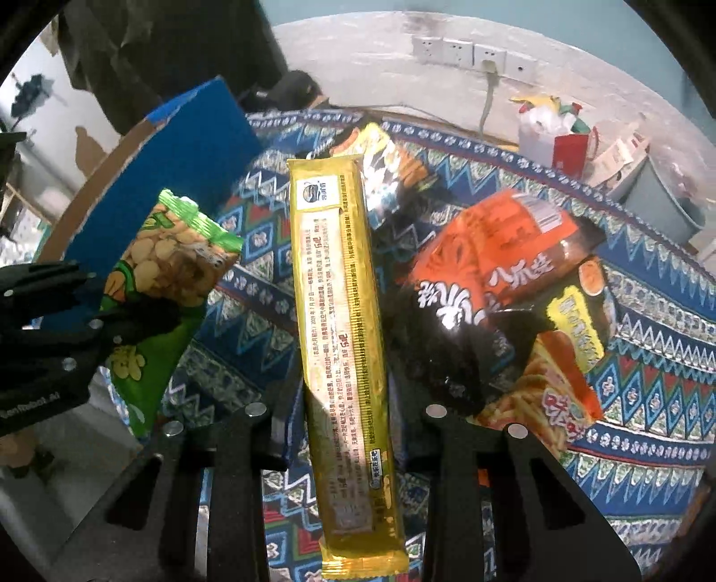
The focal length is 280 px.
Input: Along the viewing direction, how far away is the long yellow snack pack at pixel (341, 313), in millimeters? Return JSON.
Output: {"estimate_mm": 100}
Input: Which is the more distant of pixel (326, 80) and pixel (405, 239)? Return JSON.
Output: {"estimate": "pixel (326, 80)"}
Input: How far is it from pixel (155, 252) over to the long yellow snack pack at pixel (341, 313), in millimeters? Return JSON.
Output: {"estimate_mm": 90}
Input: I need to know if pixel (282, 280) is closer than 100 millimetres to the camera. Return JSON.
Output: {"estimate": false}
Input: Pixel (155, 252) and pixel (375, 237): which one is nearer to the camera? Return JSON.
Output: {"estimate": "pixel (155, 252)"}
